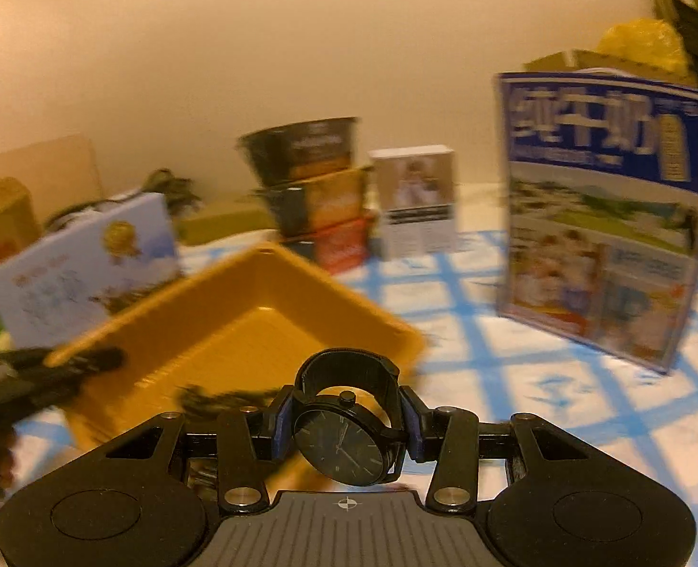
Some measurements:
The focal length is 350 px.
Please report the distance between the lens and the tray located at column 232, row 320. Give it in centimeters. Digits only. 36.4
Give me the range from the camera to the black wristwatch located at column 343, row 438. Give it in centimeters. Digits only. 11.2
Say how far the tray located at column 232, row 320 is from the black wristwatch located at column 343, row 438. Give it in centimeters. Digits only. 28.0
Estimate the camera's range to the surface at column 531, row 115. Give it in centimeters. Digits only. 28.3
